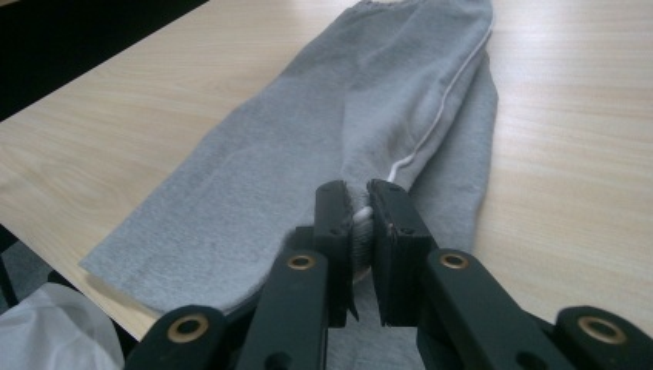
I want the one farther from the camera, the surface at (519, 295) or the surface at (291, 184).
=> The surface at (291, 184).
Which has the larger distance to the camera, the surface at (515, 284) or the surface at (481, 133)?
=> The surface at (481, 133).
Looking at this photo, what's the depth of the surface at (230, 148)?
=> 290 millimetres.
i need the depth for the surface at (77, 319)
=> 312 millimetres.
